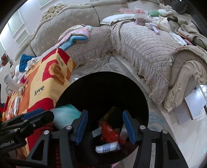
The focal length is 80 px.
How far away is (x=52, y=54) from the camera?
0.383 meters

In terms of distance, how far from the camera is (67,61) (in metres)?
0.485

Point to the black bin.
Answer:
(129,85)

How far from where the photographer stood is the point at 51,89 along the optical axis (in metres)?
0.203

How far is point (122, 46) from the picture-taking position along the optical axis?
2.555 feet

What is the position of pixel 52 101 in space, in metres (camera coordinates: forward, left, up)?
(0.189, 0.143, -0.027)

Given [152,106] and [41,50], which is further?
[41,50]

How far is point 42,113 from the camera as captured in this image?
3.47 inches

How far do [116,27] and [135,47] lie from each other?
45.3 cm

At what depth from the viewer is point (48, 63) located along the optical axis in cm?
30.1

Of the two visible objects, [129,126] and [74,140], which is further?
[129,126]

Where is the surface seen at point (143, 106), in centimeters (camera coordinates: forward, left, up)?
(13.0, -7.1, -2.7)

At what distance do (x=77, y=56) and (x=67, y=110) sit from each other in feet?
3.152

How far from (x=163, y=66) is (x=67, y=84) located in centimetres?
51.1

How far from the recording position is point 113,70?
0.867 metres

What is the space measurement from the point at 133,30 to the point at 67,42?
2.424ft

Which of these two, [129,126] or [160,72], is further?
[160,72]

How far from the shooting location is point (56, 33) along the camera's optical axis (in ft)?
3.154
